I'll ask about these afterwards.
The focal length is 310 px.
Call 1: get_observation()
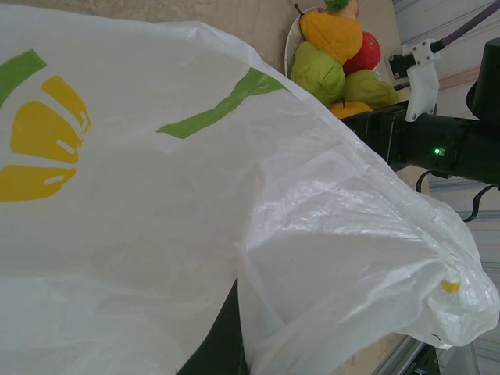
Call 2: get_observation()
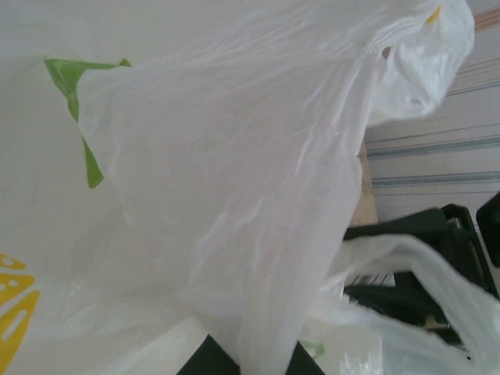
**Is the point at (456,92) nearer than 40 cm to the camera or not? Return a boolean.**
False

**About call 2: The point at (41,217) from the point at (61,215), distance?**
It's about 1.4 cm.

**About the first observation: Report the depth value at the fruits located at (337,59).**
Roughly 39.7 cm from the viewpoint.

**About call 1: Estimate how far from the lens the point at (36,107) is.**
22.5 cm, roughly.

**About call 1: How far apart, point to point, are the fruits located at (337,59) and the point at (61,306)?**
That's roughly 40.1 cm.

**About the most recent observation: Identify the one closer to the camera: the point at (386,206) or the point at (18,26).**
The point at (18,26) is the nearer one.

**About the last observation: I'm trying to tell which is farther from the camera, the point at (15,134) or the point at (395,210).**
It would be the point at (395,210).

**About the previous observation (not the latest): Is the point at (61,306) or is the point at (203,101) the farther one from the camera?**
The point at (203,101), by depth.

